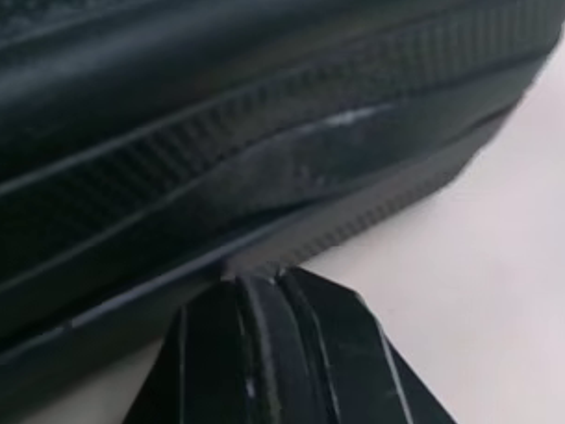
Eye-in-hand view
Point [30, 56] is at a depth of 2.3 inches.
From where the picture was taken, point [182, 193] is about 2.9 inches away.
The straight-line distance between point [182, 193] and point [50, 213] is 0.6 inches.
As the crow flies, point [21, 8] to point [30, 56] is 0.2 inches.
